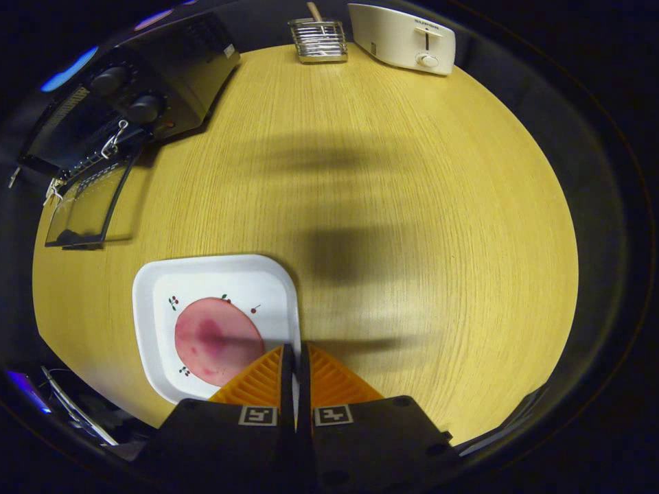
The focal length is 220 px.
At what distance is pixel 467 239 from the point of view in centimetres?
15.7

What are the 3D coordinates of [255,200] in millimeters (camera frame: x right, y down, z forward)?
(-59, -45, 172)

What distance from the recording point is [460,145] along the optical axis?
17.4cm

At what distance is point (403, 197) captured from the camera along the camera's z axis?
16.6cm

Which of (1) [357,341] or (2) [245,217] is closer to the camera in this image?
(1) [357,341]

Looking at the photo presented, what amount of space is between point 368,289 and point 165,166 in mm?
265

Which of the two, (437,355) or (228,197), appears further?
(228,197)

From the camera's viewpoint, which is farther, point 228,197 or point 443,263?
point 228,197

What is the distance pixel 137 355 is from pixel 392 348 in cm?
26.3

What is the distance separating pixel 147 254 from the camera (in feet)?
0.565

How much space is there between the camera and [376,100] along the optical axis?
0.615 ft

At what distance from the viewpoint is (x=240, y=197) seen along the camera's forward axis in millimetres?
174

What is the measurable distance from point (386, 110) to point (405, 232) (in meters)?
0.147

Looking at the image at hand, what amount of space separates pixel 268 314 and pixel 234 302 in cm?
3.0

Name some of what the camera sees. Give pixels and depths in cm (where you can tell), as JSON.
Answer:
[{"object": "toaster oven", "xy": [163, 82]}, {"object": "wooden table", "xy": [403, 240], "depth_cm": 16.0}, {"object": "small wire rack", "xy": [319, 41]}, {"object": "white pop-up toaster", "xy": [403, 38]}, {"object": "white square plate", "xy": [211, 278], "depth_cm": 16.3}, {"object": "food", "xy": [216, 341], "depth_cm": 15.0}]

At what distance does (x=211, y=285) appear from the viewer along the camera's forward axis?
0.531 feet

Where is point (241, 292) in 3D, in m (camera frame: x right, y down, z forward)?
(-0.066, 0.040, 0.160)

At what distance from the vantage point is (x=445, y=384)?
0.432 ft
